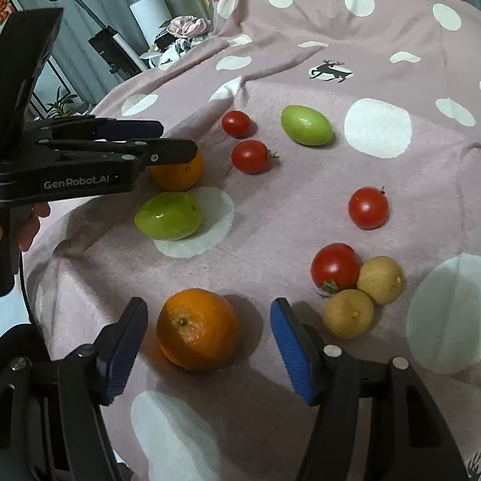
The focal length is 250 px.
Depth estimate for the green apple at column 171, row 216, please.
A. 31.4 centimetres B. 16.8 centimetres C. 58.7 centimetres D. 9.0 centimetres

B.

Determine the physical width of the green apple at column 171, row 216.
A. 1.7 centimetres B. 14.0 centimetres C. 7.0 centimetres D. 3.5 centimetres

D.

